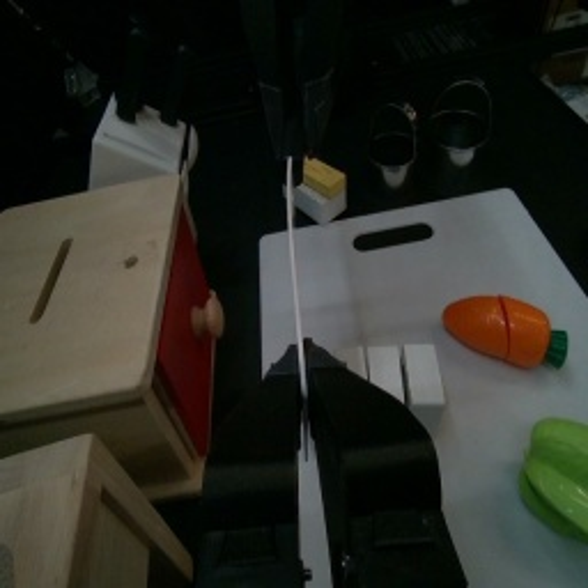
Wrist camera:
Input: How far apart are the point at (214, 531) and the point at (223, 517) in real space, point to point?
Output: 0.1 inches.
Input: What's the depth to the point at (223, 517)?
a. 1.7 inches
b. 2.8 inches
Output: b. 2.8 inches
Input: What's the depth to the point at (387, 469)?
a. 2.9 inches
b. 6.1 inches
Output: a. 2.9 inches
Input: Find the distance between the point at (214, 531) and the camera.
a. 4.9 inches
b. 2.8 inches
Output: b. 2.8 inches
